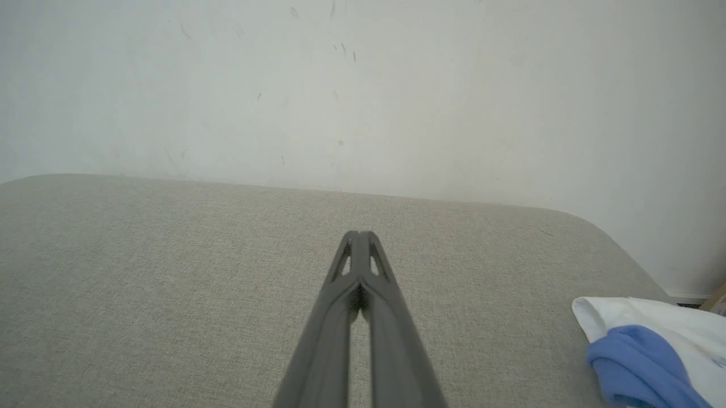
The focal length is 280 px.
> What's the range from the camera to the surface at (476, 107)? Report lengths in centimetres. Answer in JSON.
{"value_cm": 49.2}
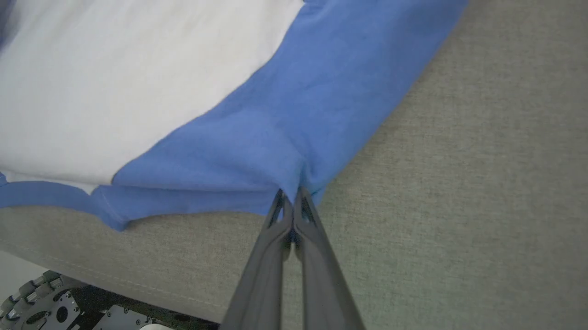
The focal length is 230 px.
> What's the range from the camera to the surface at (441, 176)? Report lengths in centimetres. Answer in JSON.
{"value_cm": 11.7}
